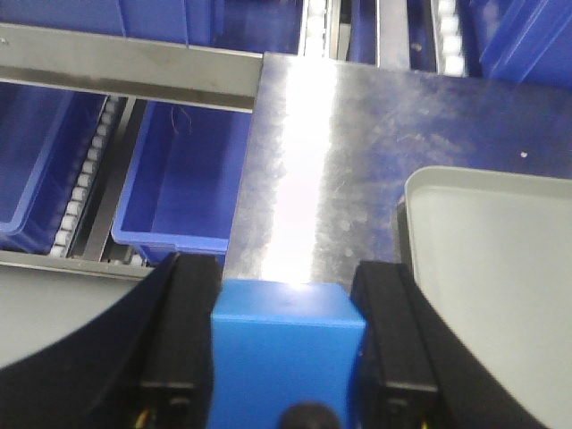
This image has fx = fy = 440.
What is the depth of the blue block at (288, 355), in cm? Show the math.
Physical size ~ 3.0 cm
Endpoints: (213, 353), (356, 358)
Size in pixels = sqrt((356 - 213)**2 + (358 - 353)**2) = 143 px
Depth = focal length * physical size / size in pixels = 440 * 3.0 / 143 = 9.2 cm
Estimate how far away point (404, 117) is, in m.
0.429
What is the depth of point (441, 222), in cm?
35.3
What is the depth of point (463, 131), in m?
0.423
